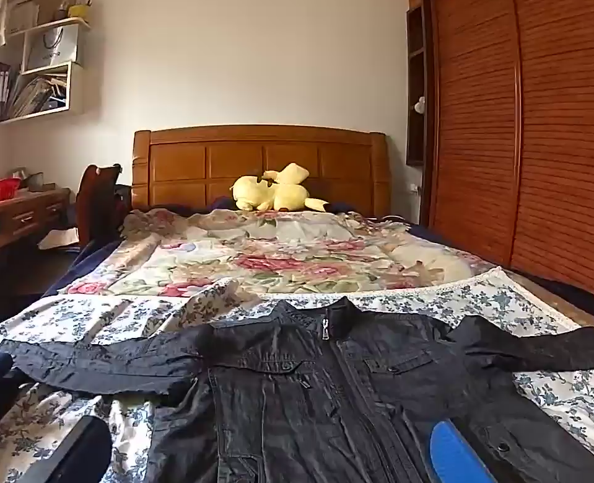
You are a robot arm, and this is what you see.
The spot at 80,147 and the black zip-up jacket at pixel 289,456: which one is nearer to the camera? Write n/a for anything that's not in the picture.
the black zip-up jacket at pixel 289,456
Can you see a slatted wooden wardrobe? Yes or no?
yes
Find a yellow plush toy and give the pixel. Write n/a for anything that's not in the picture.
276,188
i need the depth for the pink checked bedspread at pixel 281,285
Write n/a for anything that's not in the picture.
n/a
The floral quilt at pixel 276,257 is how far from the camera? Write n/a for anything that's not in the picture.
1339 mm
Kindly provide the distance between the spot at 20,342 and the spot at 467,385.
794 mm
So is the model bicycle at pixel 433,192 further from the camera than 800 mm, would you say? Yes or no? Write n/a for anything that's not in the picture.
n/a
